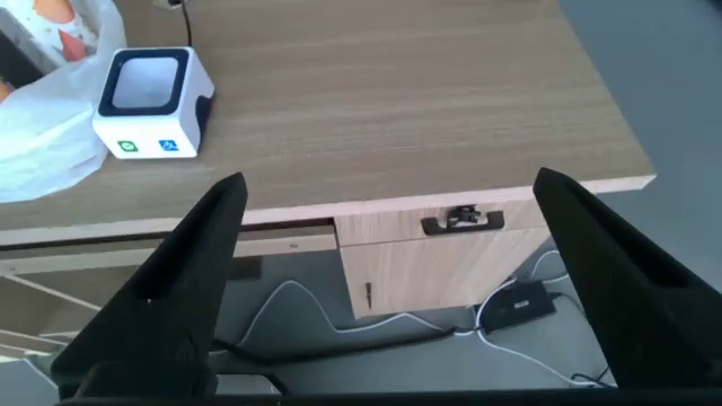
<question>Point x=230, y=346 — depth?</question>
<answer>97.8 centimetres</answer>
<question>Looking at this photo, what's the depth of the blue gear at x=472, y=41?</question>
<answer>no blue gear in this image</answer>
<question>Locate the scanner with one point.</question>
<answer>x=152, y=99</answer>
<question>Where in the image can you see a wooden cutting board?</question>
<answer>not found</answer>
